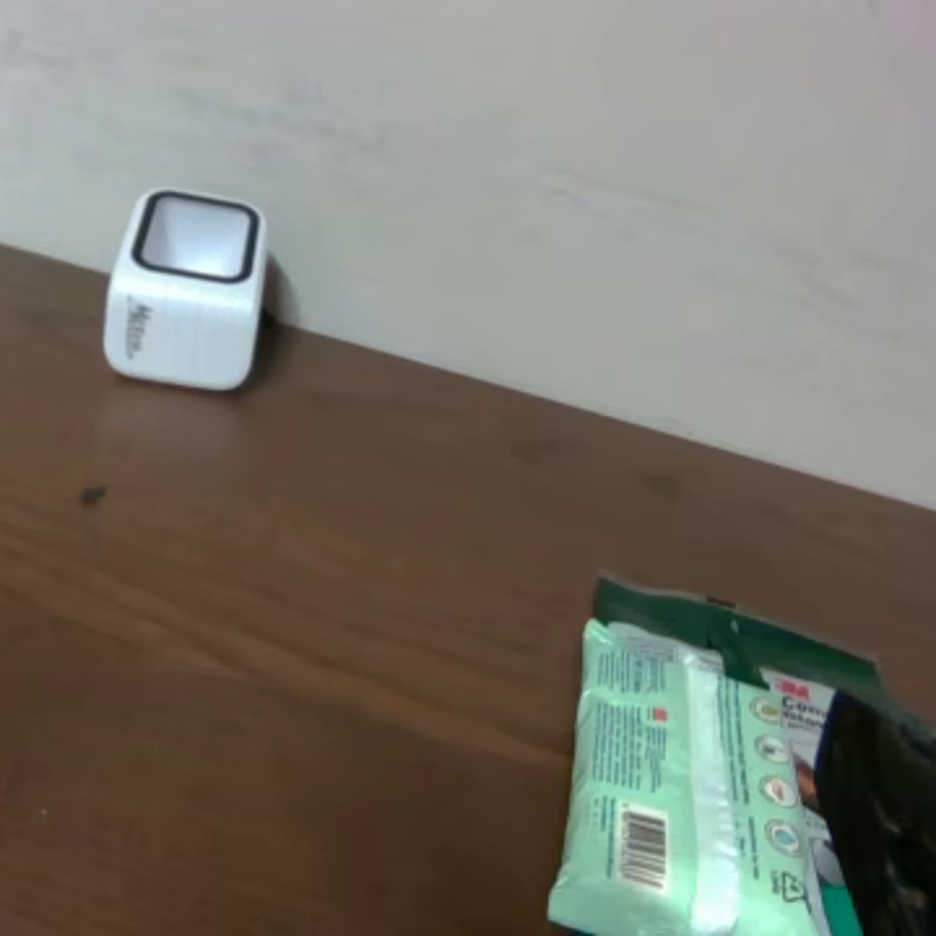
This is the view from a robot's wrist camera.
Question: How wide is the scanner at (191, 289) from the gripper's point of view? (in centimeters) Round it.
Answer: 9

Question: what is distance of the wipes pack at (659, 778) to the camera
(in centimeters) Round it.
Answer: 29

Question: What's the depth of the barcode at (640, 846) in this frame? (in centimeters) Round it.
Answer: 27

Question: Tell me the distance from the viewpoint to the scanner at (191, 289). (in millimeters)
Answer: 491

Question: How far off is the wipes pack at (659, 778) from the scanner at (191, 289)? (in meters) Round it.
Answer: 0.36

